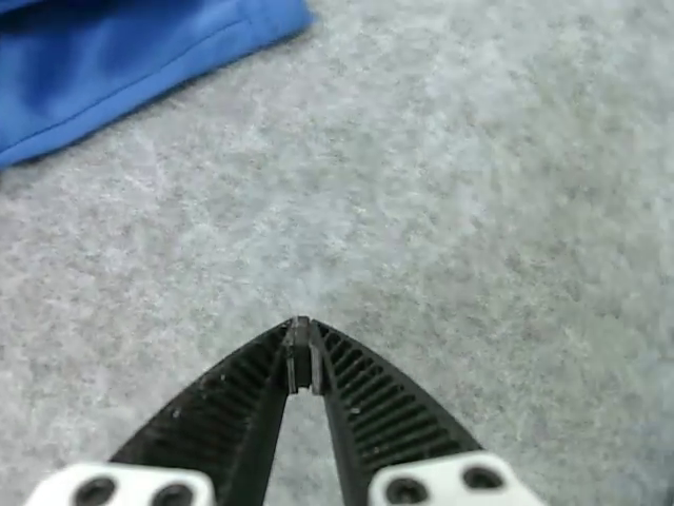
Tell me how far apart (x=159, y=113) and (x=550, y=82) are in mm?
125

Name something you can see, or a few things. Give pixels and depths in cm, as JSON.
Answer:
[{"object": "blue shirt", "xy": [117, 54], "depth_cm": 14.5}]

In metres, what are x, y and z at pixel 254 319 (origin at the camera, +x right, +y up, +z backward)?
(-0.023, -0.023, -0.152)

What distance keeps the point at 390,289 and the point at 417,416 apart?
0.214ft

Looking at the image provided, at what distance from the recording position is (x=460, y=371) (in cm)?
15.5

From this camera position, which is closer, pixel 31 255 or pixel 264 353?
pixel 264 353

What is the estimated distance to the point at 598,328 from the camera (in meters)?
0.157

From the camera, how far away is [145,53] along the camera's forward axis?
0.145m

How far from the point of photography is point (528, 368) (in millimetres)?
156

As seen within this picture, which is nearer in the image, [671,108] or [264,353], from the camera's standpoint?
[264,353]

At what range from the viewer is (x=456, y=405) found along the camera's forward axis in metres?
0.155

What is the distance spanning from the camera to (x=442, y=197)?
0.154 m

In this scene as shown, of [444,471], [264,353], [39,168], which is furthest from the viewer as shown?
[39,168]

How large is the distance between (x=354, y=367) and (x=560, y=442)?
0.093m

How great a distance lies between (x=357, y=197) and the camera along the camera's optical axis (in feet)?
0.503

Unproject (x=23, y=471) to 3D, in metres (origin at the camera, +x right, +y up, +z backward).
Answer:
(-0.095, -0.070, -0.150)

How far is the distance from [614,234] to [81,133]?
17.1 cm

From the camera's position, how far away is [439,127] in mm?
154
